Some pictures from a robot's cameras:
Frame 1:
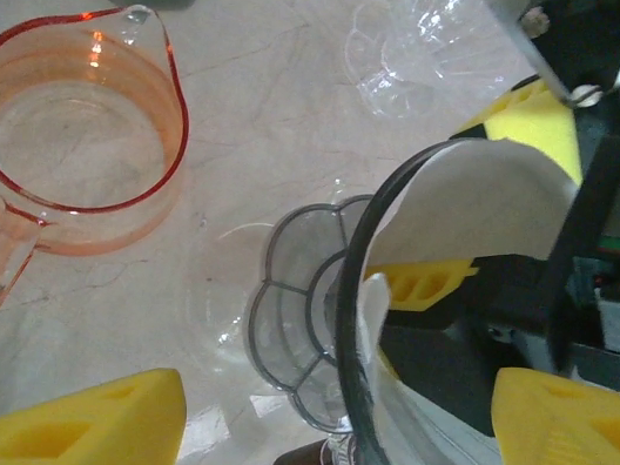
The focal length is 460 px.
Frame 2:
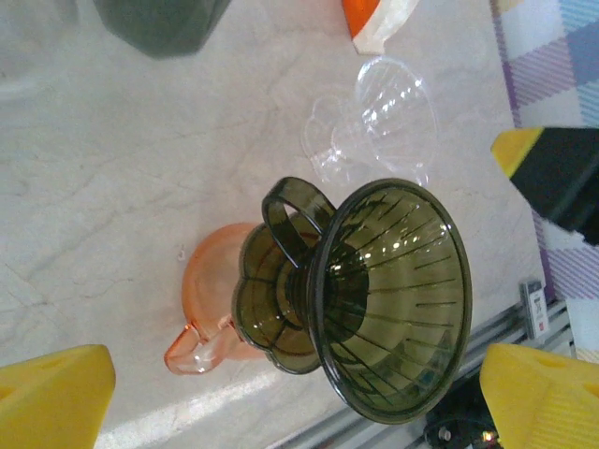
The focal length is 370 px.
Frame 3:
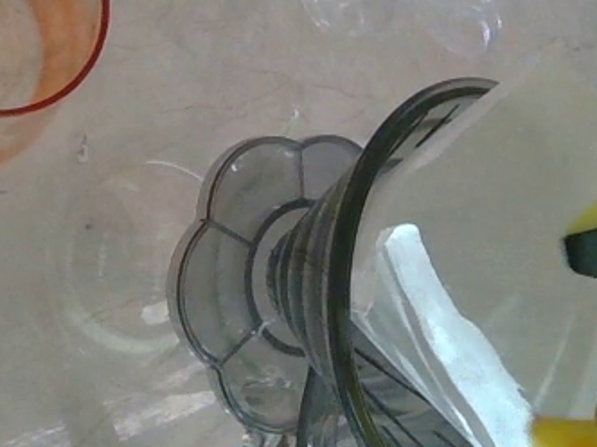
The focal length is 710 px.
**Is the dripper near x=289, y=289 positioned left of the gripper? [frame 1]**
Yes

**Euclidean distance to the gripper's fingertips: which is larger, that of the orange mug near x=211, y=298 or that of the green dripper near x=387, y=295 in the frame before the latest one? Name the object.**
orange mug

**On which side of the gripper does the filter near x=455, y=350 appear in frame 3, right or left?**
right

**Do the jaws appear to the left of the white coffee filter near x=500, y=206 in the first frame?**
Yes

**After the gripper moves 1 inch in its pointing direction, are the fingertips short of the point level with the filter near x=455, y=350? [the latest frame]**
Yes

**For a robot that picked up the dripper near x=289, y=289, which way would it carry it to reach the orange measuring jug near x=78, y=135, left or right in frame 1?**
left

